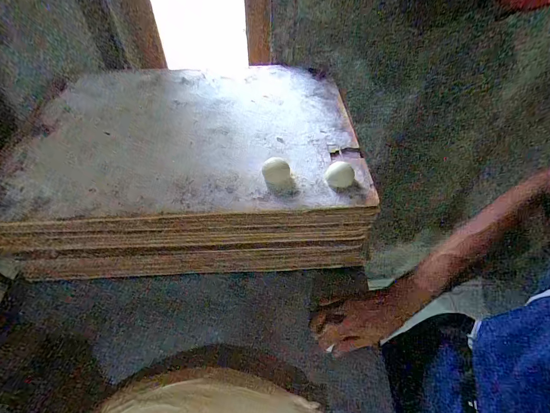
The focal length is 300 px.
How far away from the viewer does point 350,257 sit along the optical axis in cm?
54.3

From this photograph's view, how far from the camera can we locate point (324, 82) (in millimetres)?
692

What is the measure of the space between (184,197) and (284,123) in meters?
0.24

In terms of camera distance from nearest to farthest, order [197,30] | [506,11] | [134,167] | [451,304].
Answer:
[506,11], [451,304], [134,167], [197,30]

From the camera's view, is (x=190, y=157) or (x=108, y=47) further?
(x=108, y=47)

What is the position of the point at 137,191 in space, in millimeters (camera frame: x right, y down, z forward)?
(-213, -22, 470)

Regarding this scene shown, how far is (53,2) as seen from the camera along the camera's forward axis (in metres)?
0.66

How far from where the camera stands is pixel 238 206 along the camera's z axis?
0.45 meters

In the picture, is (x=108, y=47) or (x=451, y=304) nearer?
(x=451, y=304)

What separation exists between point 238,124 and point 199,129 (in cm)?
7.4

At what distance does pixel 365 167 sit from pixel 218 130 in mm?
278

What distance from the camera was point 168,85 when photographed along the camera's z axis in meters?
0.70

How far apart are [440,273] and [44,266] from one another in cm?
64.2

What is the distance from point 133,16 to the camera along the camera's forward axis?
0.72m

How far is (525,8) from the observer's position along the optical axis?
25.0cm

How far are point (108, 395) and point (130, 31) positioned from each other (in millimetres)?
750

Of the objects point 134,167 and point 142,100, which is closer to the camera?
point 134,167

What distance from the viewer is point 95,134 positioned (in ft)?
1.93

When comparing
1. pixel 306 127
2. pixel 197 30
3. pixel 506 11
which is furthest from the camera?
pixel 197 30

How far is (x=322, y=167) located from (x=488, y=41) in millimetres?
271

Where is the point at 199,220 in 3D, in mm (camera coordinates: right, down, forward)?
(-114, 21, 462)

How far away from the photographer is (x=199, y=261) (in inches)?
21.16

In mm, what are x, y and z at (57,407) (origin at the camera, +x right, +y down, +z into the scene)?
(-300, 277, 420)
